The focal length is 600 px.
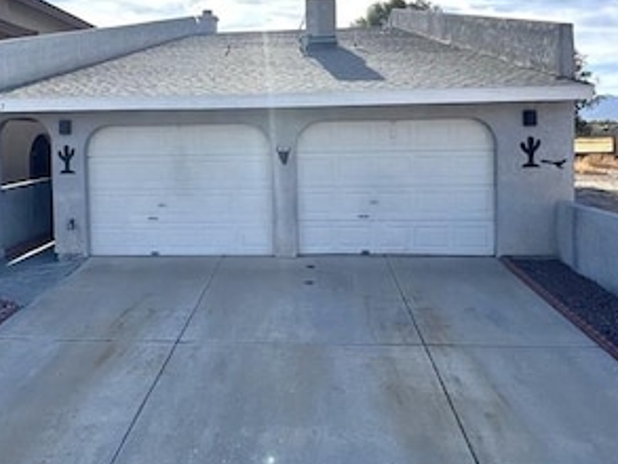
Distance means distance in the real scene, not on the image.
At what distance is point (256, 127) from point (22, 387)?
5.45 metres

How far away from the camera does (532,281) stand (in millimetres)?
8490

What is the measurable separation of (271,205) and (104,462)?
5966 mm

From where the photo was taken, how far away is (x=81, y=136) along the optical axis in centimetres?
937

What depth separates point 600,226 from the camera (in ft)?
27.4

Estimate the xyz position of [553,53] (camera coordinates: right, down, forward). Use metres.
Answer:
(3.65, -2.75, 9.10)

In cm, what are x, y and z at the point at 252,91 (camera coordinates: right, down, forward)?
(-89, -216, 880)

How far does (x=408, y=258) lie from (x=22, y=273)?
19.5 feet

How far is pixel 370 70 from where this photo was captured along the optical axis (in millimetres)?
9977

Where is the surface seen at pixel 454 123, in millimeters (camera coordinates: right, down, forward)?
(2250, -1778, 9505)

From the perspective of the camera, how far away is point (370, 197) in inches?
385

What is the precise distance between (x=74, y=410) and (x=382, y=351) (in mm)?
2905

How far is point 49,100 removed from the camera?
8676 millimetres

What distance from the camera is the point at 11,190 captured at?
402 inches

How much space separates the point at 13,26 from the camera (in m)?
12.9

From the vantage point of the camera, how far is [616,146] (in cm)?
3509

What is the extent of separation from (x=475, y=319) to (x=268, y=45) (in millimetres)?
8015

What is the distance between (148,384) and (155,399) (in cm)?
30
